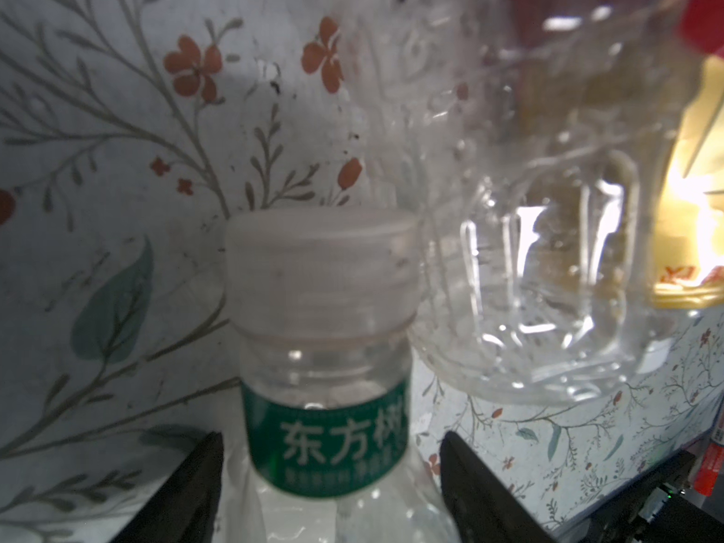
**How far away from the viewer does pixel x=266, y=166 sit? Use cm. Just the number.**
8.4

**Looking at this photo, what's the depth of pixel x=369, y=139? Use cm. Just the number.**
9.9

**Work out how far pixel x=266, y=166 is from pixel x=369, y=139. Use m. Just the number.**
0.034

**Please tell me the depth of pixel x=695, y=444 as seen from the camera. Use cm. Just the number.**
42.6

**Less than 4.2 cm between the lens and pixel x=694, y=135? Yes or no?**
No.

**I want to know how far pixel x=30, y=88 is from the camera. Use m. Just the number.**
0.056

